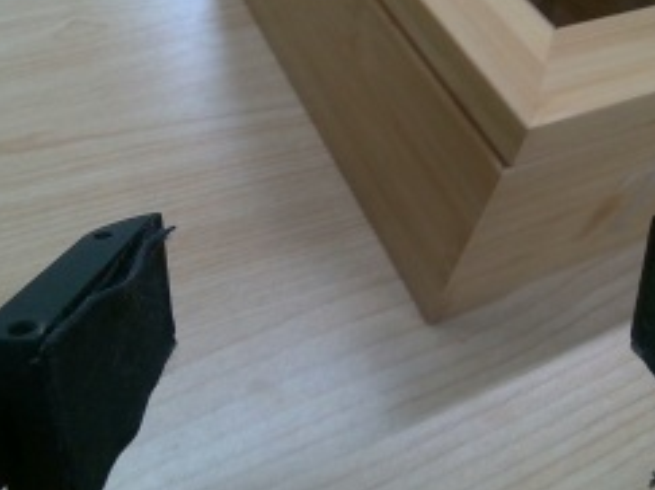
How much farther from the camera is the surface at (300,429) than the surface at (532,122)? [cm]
It's 4.6 centimetres farther away.

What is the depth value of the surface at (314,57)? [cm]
Its depth is about 20.5 centimetres.

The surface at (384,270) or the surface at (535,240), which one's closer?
The nearer one is the surface at (535,240).

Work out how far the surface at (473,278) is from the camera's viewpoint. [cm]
About 16.8 centimetres from the camera.

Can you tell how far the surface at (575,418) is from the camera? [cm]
Somewhere near 16.9 centimetres.

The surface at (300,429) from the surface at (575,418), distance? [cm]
8.0 centimetres or so.

